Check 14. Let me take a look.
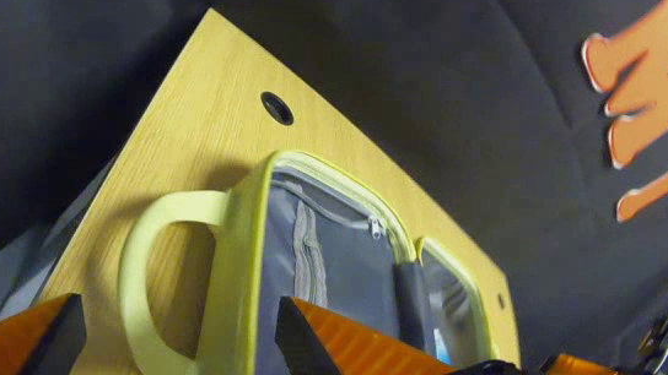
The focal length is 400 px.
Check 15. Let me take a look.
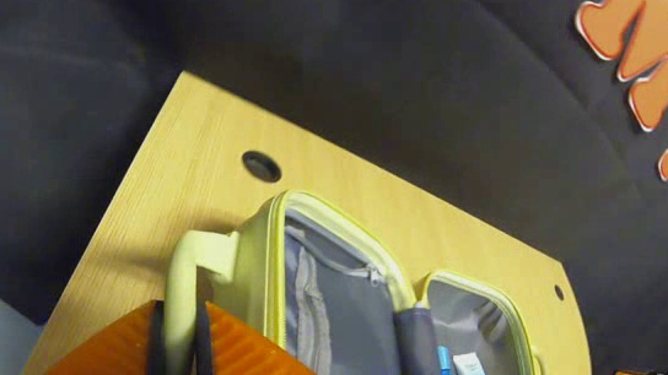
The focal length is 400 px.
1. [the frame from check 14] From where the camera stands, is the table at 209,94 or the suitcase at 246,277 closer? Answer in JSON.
{"estimate": "suitcase"}
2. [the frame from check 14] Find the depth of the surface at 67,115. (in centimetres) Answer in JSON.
{"estimate_cm": 51.2}
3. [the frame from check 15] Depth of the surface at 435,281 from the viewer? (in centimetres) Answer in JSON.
{"estimate_cm": 44.0}
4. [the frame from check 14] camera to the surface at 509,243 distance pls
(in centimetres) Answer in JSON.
{"estimate_cm": 100.1}
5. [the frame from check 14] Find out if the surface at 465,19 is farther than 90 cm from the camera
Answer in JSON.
{"estimate": false}
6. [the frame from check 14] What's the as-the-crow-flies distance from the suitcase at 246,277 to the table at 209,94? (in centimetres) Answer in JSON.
{"estimate_cm": 27.8}
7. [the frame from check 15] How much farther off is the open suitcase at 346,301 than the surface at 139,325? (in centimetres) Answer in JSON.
{"estimate_cm": 21.0}
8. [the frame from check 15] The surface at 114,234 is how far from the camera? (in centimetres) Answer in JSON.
{"estimate_cm": 28.7}
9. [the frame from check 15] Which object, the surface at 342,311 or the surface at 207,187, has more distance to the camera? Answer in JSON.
{"estimate": "surface at 207,187"}
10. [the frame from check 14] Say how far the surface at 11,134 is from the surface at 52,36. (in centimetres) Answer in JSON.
{"estimate_cm": 21.8}
